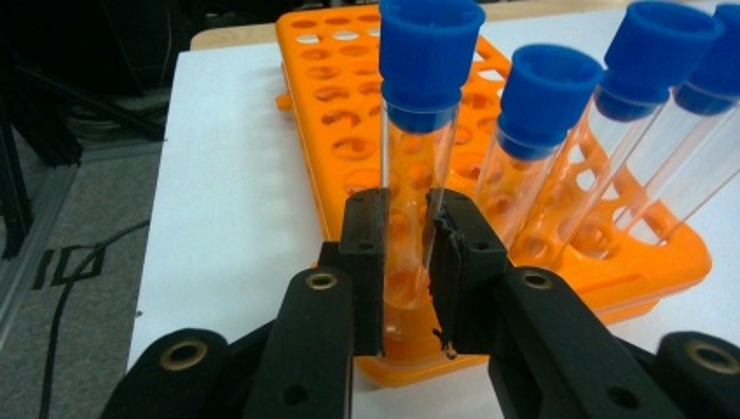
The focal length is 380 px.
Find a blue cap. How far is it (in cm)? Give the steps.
Location: (430, 28)
Endpoints: (379, 66), (470, 66)
Apparent size = 470 - 379 = 91 px
True size: about 1.4 cm
Distance from the camera = focal length * true size / apparent size = 380 * 1.4 / 91 = 5.8 cm
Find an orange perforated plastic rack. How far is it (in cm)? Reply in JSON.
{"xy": [327, 39], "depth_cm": 23.5}
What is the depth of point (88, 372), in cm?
75.0
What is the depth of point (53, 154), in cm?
112.1
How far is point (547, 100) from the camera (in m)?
0.07
